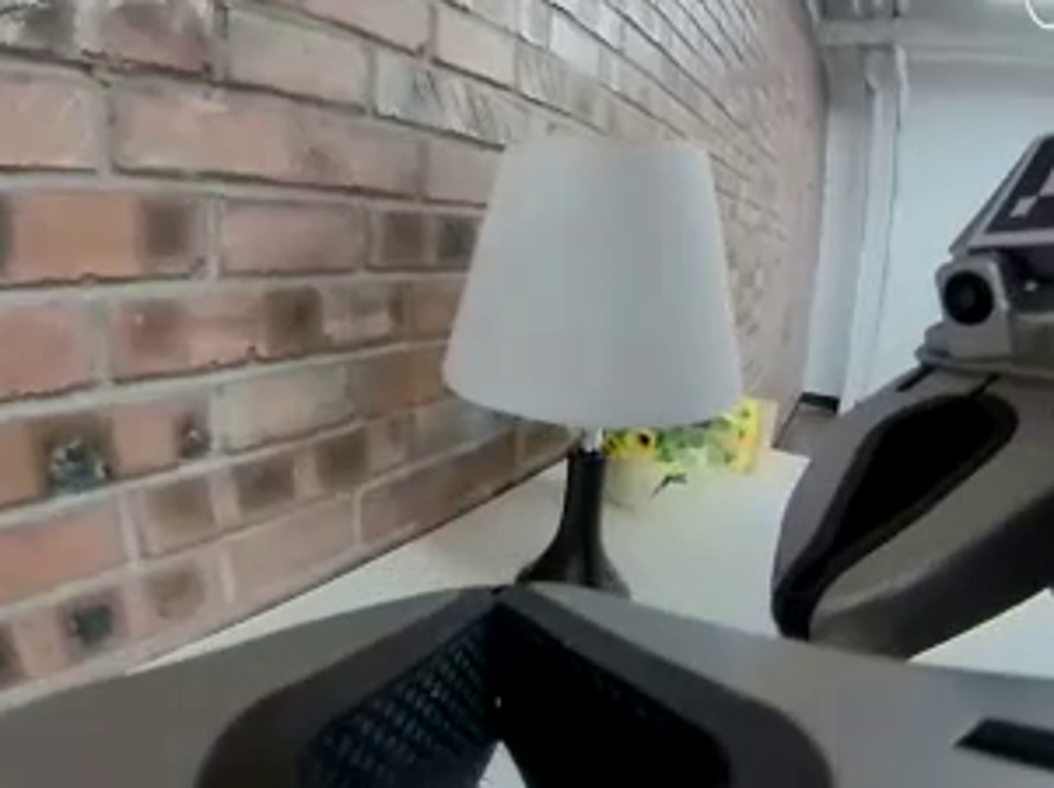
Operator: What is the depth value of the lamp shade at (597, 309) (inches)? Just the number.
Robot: 11.3
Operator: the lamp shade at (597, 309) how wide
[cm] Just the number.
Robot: 15.8
